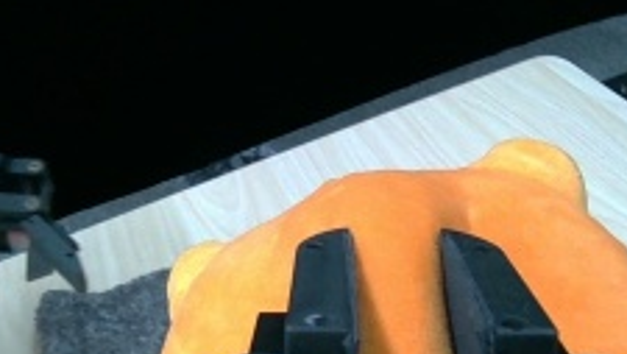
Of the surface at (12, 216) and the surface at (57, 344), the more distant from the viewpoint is the surface at (57, 344).
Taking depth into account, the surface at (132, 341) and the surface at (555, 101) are 0.415 meters apart.
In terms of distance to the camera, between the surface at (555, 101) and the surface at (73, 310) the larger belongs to the surface at (555, 101).
